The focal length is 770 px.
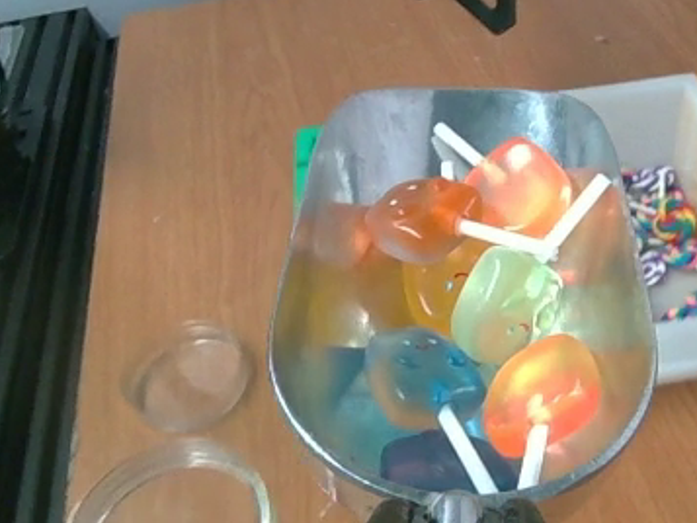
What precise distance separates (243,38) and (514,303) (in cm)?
64.6

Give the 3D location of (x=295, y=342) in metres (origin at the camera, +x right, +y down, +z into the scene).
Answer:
(-0.008, 0.012, 0.119)

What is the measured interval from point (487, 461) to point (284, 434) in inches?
11.63

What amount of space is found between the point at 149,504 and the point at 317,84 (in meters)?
0.380

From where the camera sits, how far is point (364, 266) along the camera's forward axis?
0.473 ft

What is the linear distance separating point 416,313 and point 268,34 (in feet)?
2.068

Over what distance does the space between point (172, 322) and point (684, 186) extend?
32.3 centimetres

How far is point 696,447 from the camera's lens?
1.143ft

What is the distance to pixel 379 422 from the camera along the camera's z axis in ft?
0.396

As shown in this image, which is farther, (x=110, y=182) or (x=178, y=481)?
(x=110, y=182)

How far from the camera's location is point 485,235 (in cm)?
14.2

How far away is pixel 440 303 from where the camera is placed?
144 millimetres

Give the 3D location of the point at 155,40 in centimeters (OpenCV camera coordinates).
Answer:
(-17.9, -20.8, 75.2)

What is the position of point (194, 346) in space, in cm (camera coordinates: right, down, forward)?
(-8.8, 4.9, 45.6)

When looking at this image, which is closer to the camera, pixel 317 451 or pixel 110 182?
pixel 317 451

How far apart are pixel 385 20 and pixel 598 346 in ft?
2.092

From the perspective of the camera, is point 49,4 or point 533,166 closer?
point 533,166

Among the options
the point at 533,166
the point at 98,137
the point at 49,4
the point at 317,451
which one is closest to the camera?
the point at 317,451

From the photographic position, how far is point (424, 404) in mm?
124

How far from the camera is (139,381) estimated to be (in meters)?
0.445

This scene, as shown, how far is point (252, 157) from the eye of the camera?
0.587 metres

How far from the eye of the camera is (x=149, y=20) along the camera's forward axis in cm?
78.5

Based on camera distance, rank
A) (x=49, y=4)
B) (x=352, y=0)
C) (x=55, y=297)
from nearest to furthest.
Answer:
(x=55, y=297) < (x=352, y=0) < (x=49, y=4)
